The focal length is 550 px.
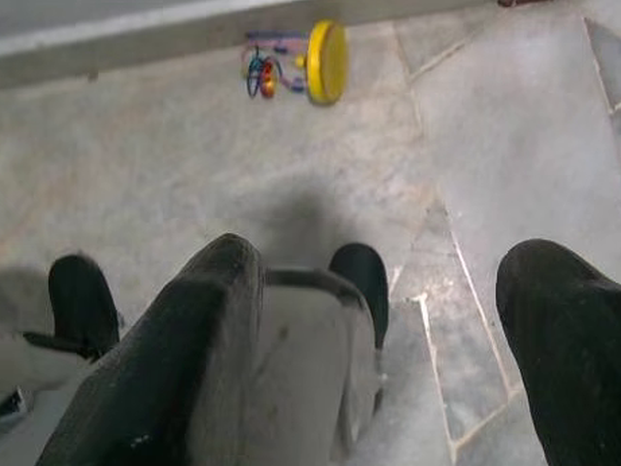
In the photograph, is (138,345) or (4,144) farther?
(4,144)

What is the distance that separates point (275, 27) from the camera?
62.3cm

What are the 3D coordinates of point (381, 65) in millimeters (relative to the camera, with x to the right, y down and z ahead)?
(83, -198, 643)

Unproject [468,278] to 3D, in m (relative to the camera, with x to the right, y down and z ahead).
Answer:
(0.179, 0.051, 0.617)

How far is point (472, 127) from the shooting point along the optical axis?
0.63 m

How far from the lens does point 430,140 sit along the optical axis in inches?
24.86

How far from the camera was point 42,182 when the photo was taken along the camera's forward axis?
0.68m

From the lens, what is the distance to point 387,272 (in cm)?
62.8

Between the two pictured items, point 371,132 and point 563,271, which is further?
point 371,132

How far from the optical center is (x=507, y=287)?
97 millimetres

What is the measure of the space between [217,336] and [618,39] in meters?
0.70

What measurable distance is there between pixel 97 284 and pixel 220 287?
0.64m

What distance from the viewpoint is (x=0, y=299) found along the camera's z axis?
2.221 feet

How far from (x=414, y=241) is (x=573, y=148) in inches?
8.33

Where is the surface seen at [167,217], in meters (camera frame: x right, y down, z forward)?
(-0.171, -0.019, 0.662)

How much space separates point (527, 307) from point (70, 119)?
0.69 metres

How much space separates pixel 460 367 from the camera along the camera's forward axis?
61.1 cm

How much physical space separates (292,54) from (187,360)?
620mm

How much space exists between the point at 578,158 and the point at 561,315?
0.61 meters

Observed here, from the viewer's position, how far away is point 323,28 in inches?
22.29
